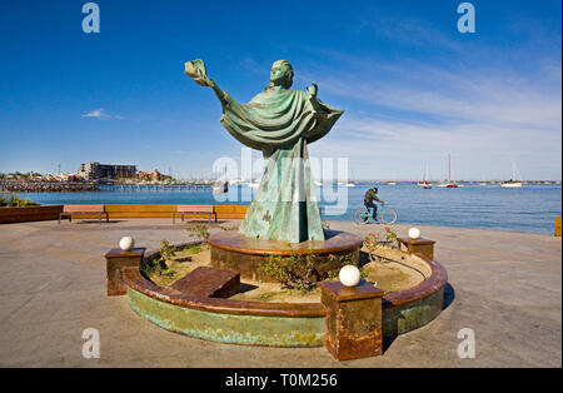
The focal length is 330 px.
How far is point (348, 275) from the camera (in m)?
3.936
